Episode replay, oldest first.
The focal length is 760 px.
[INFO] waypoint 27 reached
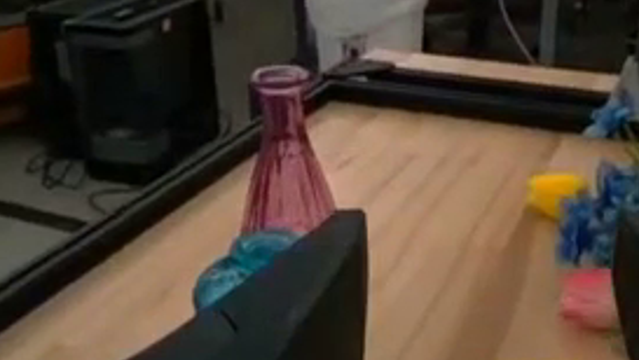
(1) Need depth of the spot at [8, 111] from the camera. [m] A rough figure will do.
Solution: 2.8 meters
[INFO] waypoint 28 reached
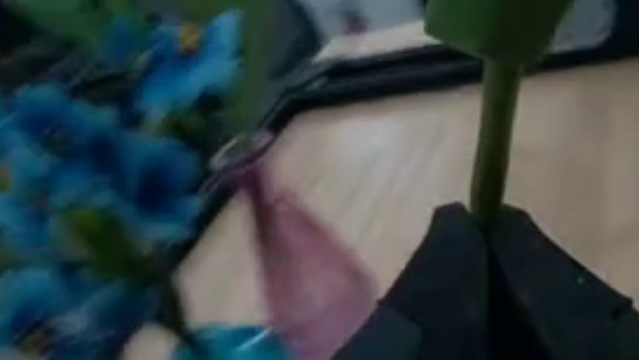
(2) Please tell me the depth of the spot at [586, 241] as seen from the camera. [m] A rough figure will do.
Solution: 0.5 meters
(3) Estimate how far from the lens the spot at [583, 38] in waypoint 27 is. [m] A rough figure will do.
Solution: 3.2 meters
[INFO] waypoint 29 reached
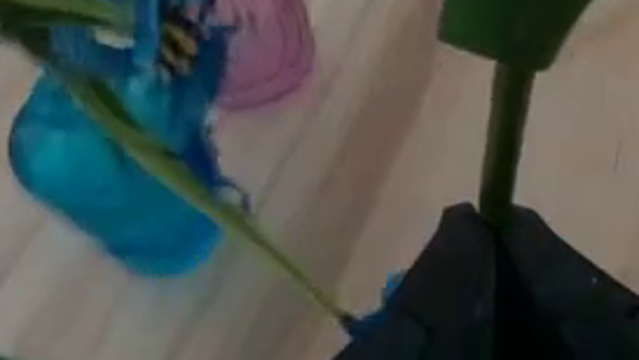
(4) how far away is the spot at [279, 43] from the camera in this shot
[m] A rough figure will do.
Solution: 0.4 meters
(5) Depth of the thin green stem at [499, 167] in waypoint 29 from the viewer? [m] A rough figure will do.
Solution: 0.1 meters
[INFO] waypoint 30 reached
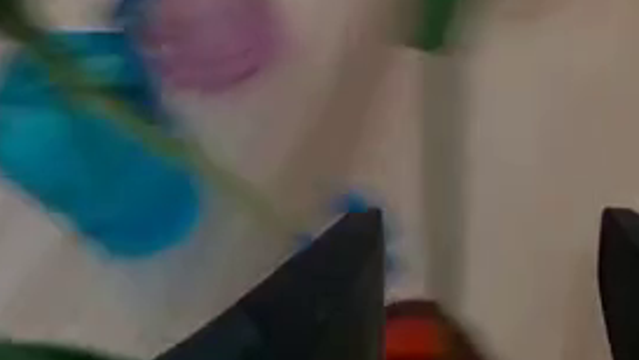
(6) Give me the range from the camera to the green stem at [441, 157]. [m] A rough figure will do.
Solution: 0.3 meters
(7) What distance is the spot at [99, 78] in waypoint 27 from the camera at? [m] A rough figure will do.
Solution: 2.5 meters
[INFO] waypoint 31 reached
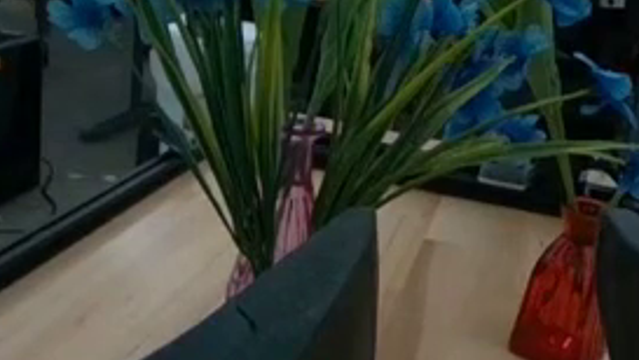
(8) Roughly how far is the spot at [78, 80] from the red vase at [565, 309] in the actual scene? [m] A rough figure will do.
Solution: 3.7 meters
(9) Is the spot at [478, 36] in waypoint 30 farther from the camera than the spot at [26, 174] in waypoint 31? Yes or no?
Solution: no
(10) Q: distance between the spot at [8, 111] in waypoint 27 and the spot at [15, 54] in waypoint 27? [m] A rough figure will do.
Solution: 0.2 meters
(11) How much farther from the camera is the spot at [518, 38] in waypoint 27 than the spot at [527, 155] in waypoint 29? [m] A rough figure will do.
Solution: 2.8 meters
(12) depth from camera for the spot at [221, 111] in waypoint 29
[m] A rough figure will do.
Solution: 0.4 meters
